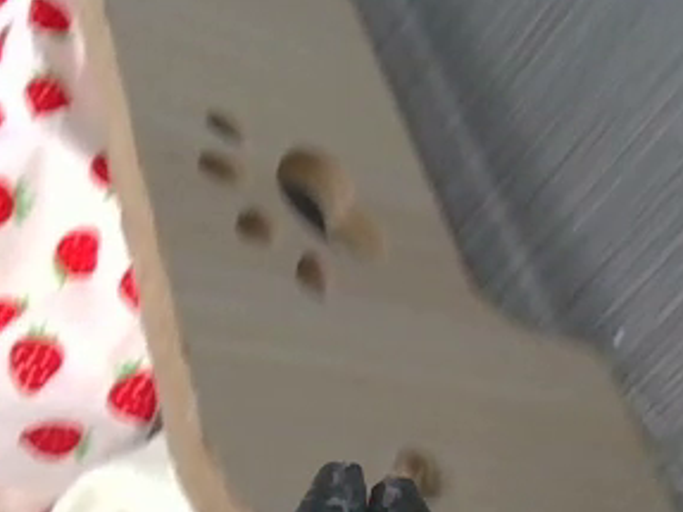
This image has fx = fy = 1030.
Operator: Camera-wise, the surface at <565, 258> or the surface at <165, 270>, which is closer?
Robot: surface at <165, 270>
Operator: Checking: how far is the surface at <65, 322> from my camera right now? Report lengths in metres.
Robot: 0.31
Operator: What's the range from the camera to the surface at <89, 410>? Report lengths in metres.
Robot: 0.30
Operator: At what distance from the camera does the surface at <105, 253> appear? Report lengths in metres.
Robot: 0.32
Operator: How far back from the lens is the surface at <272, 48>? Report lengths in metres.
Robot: 0.30
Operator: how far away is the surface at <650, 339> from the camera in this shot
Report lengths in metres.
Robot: 0.29
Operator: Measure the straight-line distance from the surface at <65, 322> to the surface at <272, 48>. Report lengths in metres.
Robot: 0.10
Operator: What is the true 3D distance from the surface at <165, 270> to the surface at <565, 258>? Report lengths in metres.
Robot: 0.15
